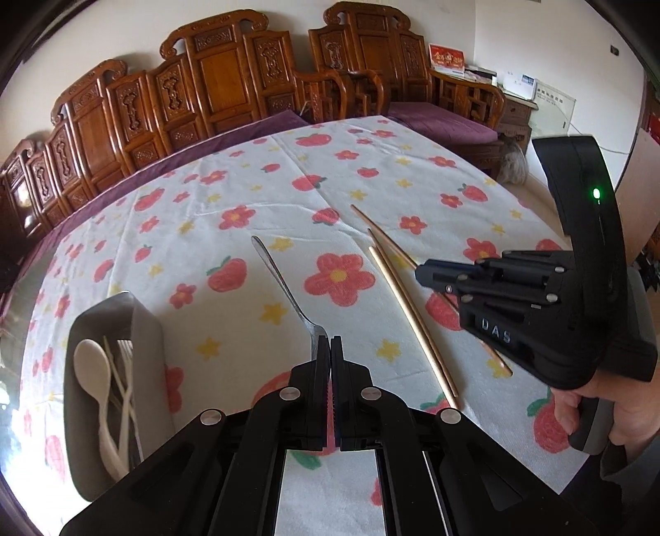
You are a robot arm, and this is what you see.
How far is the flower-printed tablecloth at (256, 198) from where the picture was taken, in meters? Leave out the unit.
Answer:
0.365
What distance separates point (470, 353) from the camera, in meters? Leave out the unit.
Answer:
0.199
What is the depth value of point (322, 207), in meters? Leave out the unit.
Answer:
0.336
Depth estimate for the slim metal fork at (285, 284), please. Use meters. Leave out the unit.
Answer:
0.259
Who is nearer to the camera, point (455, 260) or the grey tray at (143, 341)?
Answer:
grey tray at (143, 341)
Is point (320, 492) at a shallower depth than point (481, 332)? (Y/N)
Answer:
N.
